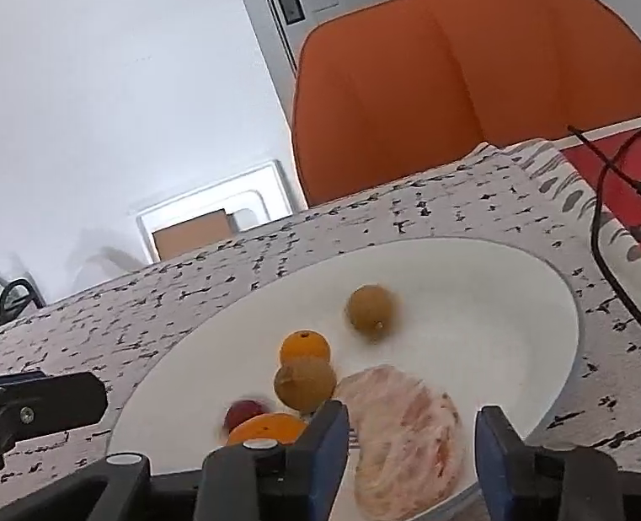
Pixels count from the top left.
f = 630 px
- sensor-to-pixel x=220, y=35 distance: 1.68 metres.
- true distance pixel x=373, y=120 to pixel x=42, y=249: 1.55 metres.
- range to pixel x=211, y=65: 1.71 metres.
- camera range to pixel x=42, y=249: 1.95 metres.
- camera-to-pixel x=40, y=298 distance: 2.01 metres.
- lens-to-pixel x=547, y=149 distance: 0.49 metres.
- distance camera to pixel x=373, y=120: 0.76 metres.
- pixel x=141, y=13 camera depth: 1.66 metres.
